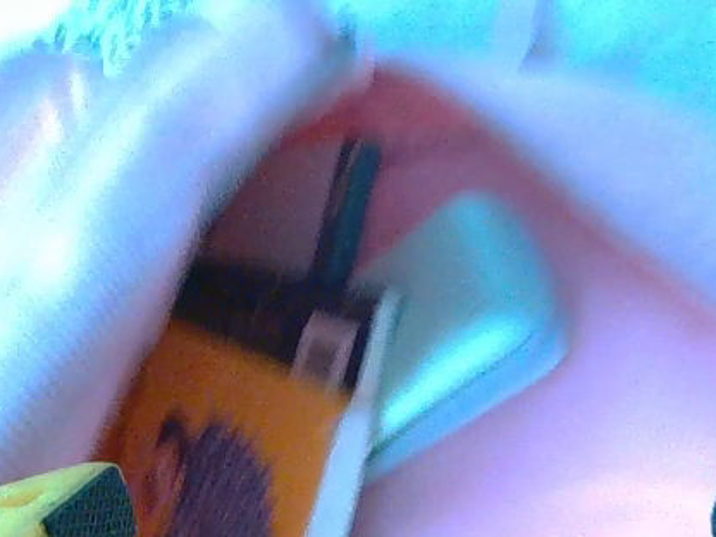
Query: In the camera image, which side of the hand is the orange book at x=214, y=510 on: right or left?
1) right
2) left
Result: 2)
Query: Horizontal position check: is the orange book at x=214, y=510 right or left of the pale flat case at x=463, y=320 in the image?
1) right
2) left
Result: 2)
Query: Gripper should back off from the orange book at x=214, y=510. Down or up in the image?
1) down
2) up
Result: 2)
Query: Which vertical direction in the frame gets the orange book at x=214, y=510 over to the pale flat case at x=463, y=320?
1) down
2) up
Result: 2)
